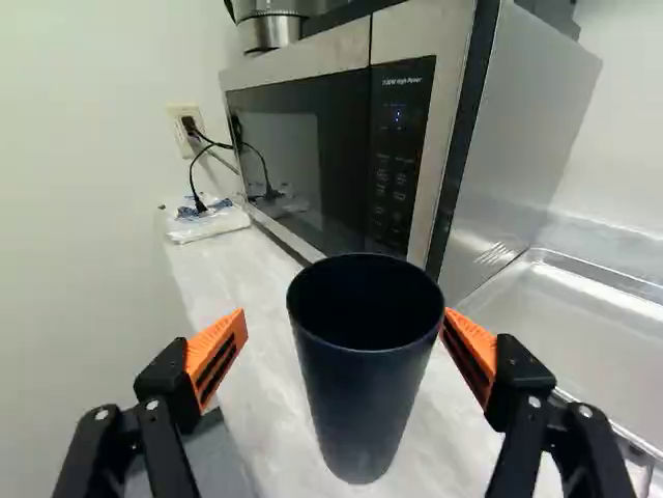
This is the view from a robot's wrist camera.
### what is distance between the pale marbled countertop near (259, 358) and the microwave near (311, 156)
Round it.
26 cm

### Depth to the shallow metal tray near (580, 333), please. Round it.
32 cm

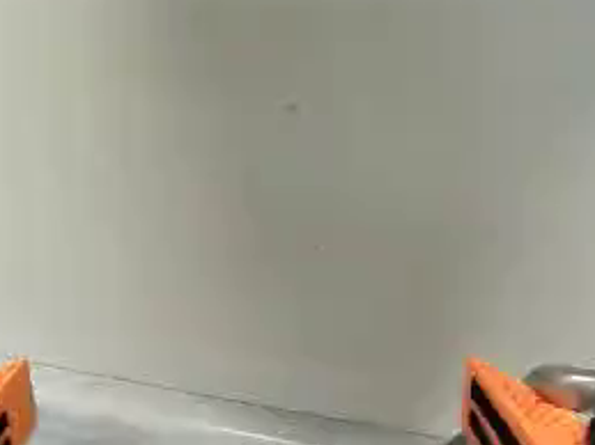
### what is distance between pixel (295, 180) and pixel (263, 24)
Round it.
8 cm

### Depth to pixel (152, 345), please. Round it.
36 cm

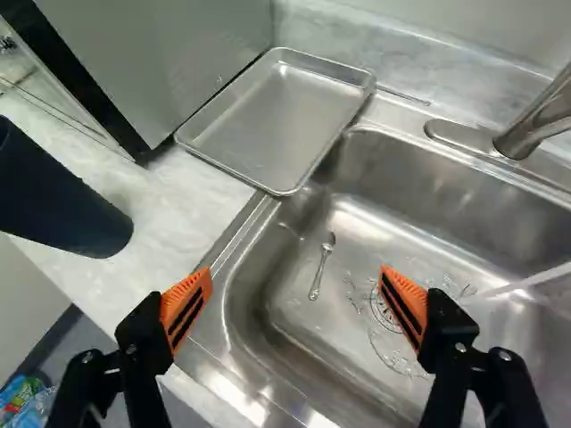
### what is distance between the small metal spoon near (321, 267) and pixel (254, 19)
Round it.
50 cm

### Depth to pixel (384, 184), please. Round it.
45 cm

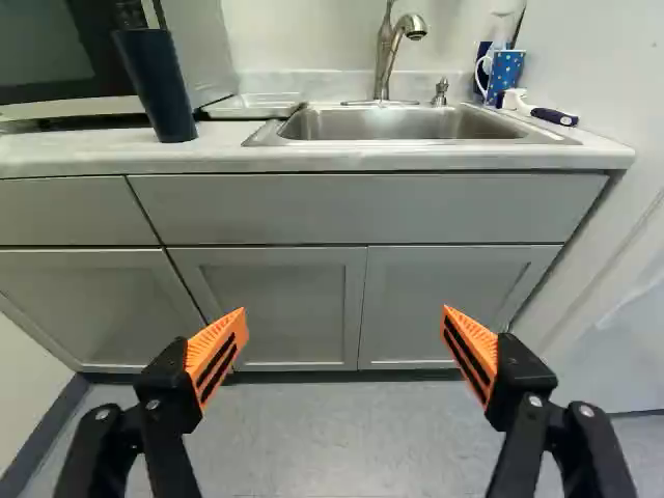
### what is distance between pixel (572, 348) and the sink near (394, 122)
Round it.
79 cm

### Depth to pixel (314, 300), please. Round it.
63 cm

